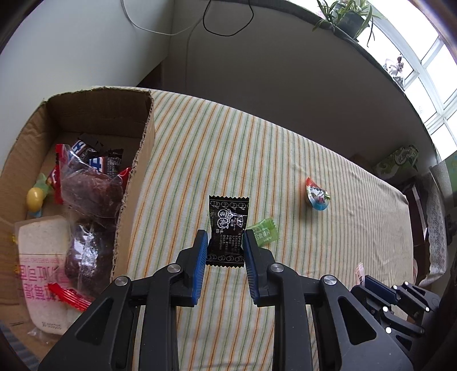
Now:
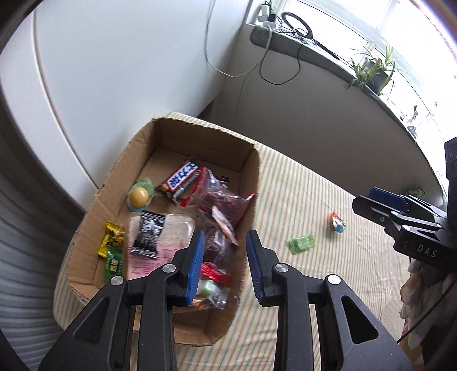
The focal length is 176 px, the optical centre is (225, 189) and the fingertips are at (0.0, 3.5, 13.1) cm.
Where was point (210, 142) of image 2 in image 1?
[101, 107]
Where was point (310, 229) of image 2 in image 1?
[270, 211]
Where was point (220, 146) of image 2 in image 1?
[114, 110]
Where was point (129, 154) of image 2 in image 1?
[18, 152]
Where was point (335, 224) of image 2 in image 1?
[311, 197]
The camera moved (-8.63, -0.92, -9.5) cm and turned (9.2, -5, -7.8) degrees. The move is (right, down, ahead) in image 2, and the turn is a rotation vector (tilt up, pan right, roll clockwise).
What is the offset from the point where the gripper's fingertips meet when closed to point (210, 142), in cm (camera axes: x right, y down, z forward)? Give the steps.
Same point in image 1: (101, 107)
Lens distortion: too large to triangulate
Depth by eye: about 25.8 cm
Right of the camera: about -2.2 cm
Down from the camera: about -7.1 cm
From the fingertips = (right, down, depth) - fingertips = (-2.2, -7.1, 25.8) - (0.0, 3.5, 13.1) = (-2.2, -10.6, 12.7) cm
Would the fingertips close on that exact spot? no
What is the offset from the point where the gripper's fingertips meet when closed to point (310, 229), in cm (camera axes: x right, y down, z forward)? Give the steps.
Same point in image 1: (270, 211)
Lens distortion: too large to triangulate
Depth by eye: about 27.0 cm
Right of the camera: about 14.6 cm
Down from the camera: about 6.9 cm
From the fingertips = (right, down, depth) - fingertips = (14.6, 6.9, 27.0) - (0.0, 3.5, 13.1) = (14.6, 3.4, 13.9) cm
Would the fingertips close on that exact spot? no
